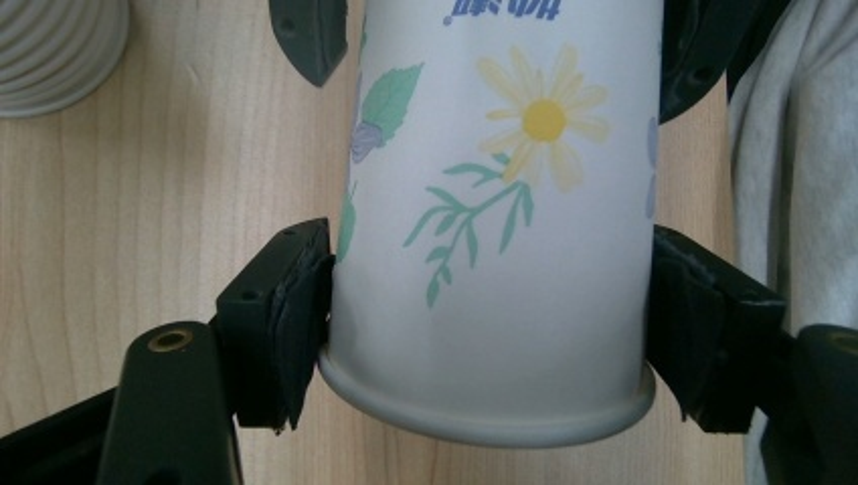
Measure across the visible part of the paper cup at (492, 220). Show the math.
True span ≈ 5.1 cm
Edges: (342, 218), (651, 224)
Span in pixels = √((651 - 342)² + (224 - 218)²) = 309 px
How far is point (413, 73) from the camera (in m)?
0.066
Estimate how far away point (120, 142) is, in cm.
14.8
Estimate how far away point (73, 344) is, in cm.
14.0
